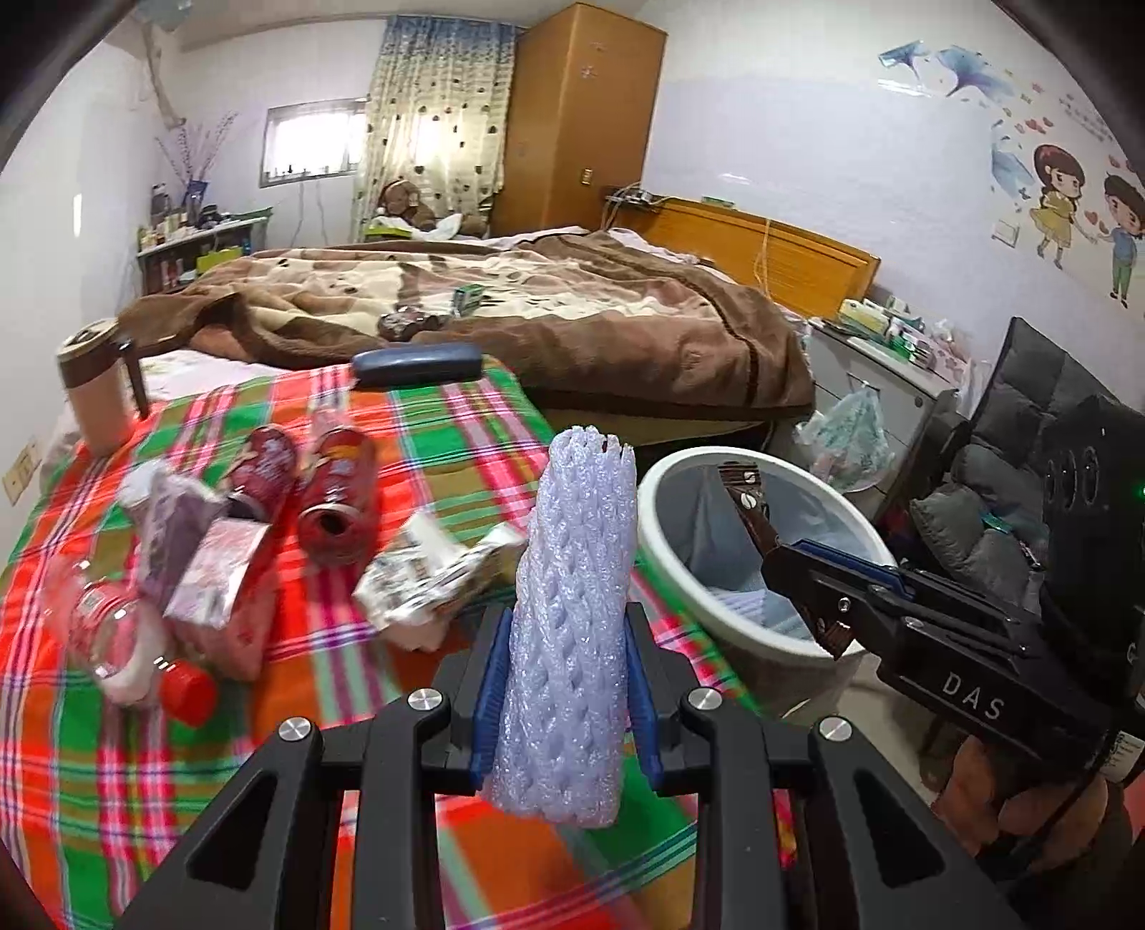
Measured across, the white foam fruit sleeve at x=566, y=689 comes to 2.6 centimeters.
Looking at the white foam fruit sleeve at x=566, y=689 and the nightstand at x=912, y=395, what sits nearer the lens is the white foam fruit sleeve.
